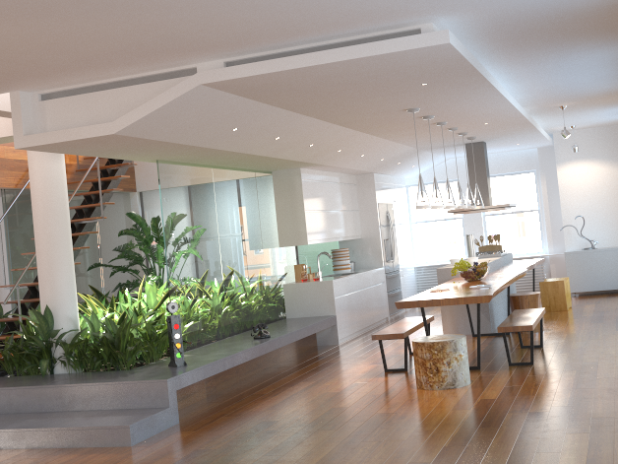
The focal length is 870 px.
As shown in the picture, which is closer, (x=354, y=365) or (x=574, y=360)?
(x=574, y=360)

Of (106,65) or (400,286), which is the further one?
(400,286)

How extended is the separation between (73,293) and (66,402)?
4.03ft

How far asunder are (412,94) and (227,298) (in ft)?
11.1

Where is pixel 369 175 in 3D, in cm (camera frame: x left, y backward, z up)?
(-93, -1338, 86)

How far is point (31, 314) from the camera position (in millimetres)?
8234

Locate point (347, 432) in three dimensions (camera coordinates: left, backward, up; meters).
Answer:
(-0.27, -6.05, -1.38)

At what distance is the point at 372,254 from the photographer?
44.0ft

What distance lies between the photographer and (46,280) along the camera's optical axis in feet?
26.3

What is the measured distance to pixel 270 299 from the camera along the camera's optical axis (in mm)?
10809

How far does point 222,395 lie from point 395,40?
3.91 m

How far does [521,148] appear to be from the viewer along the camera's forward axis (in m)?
14.7

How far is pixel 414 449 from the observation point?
5.40 meters

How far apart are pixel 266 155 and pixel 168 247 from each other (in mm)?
1466

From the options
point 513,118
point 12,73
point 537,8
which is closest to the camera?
point 537,8

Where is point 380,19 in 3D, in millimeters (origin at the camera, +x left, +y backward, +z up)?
(-457, -5536, 1360)

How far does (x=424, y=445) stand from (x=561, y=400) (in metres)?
1.43

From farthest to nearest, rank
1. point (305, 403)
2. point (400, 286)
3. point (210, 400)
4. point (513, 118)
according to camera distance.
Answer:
point (400, 286) > point (513, 118) > point (210, 400) > point (305, 403)

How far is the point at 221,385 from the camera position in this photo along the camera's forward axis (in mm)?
8457

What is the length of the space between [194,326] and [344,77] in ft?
11.5

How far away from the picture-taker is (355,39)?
5.97 m

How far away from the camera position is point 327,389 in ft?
25.8

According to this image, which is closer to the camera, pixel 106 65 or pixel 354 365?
pixel 106 65
